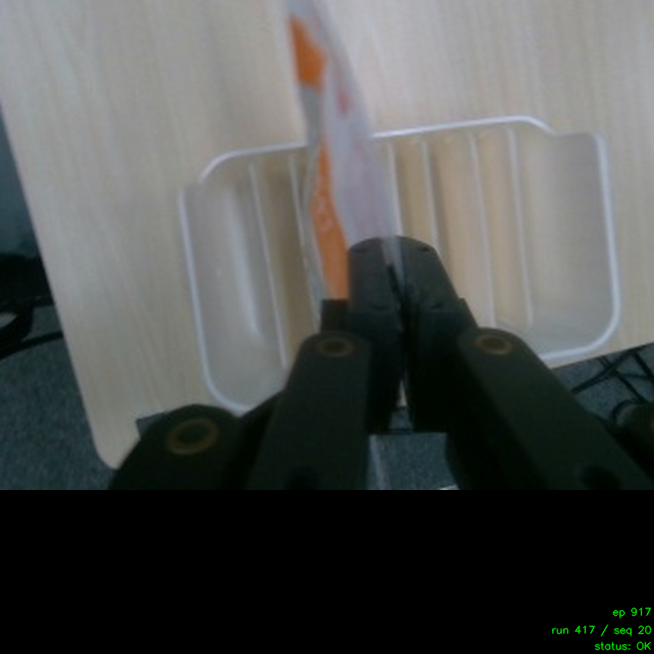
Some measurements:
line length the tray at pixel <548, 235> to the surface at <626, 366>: 89.9 cm
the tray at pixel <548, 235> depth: 31.2 cm
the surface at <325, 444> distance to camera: 5.3 cm
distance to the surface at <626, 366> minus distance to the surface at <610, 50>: 65.3 cm
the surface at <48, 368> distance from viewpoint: 96.0 cm
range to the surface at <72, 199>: 31.6 cm
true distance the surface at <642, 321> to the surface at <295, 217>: 29.4 cm
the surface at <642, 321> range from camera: 35.0 cm
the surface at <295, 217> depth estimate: 32.5 cm
